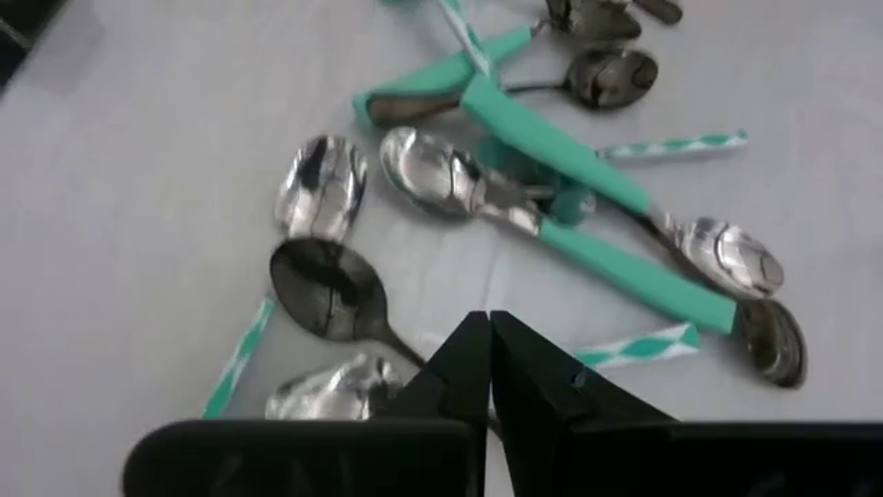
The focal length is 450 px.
Q: Can you say whether moving the gripper left would take it away from the teal-and-white striped handle at x=218, y=401?
[A] No
[B] Yes
A: [A] No
Q: Judging by the photo, is the teal-and-white striped handle at x=218, y=401 more to the left or more to the right than the silver spoon at x=458, y=191?
[A] left
[B] right
A: [A] left
Q: In camera-relative terms, what left/right, up/down and forward/back movement carries the silver spoon at x=458, y=191 to the position of the dark shiny spoon at x=326, y=280?
[A] left by 5.7 cm, up by 4.1 cm and back by 1.7 cm
[B] right by 5.7 cm, down by 4.1 cm and back by 1.7 cm
[C] right by 5.7 cm, up by 4.1 cm and back by 1.7 cm
[D] left by 5.7 cm, down by 4.1 cm and back by 1.7 cm
A: [D] left by 5.7 cm, down by 4.1 cm and back by 1.7 cm
Q: For reaching the teal-and-white striped handle at x=218, y=401, does the silver spoon at x=458, y=191 go up or down in the picture?
[A] up
[B] down
A: [B] down
Q: Determine whether a 3 cm forward translation of the gripper moves the fingertips beyond the point level with the teal-and-white striped handle at x=218, y=401.
[A] No
[B] Yes
A: [A] No
